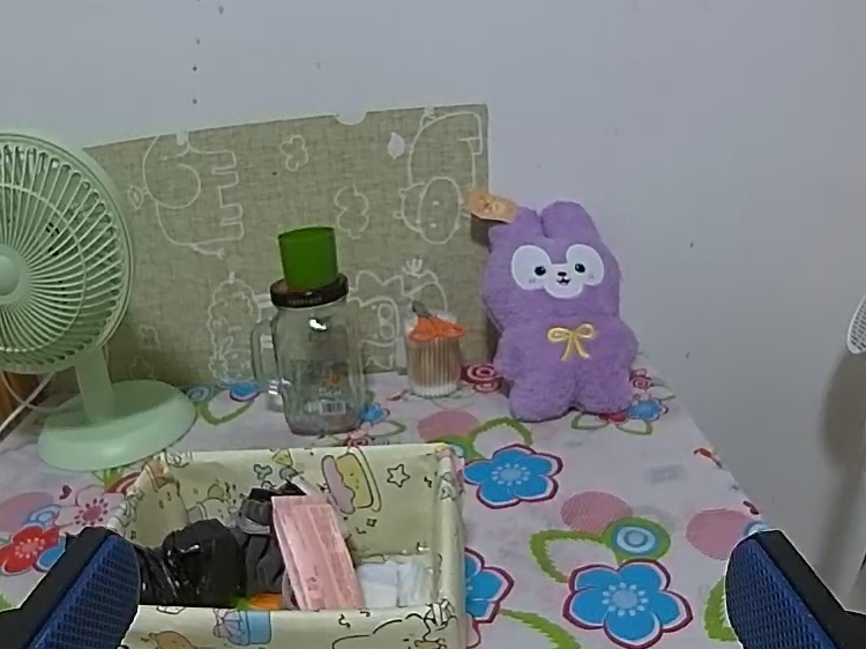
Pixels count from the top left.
Operator: Along the camera axes (x right, y down, z forward), how far is the pink packet from the camera in each direction? Give signed values in centimetres.
Robot: -6.0, 12.0, 36.1
Operator: Provide the 3D position vector of the purple plush in the camera's frame, axes x right, y down, z forward, in centimetres.
Robot: 11.6, -5.1, 66.1
Operator: Report the vector from the camera to the green lid as three numbers in centimetres, with axes x right, y down, z forward.
Robot: -10.5, -6.0, 61.3
